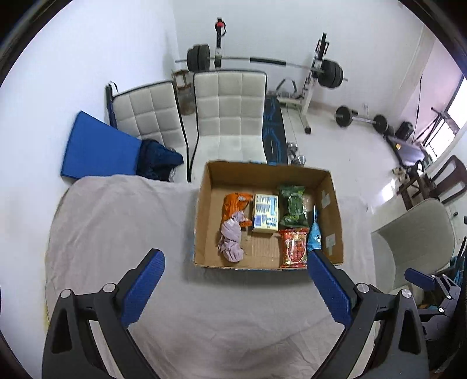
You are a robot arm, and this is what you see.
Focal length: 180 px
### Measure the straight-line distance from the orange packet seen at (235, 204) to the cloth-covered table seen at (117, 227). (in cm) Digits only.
36.1

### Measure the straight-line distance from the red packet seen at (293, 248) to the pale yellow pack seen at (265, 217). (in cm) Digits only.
10.6

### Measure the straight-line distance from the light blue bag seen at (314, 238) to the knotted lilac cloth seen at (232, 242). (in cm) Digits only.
21.8

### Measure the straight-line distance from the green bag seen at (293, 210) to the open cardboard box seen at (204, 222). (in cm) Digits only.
22.7

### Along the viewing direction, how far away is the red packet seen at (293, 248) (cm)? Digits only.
41.4

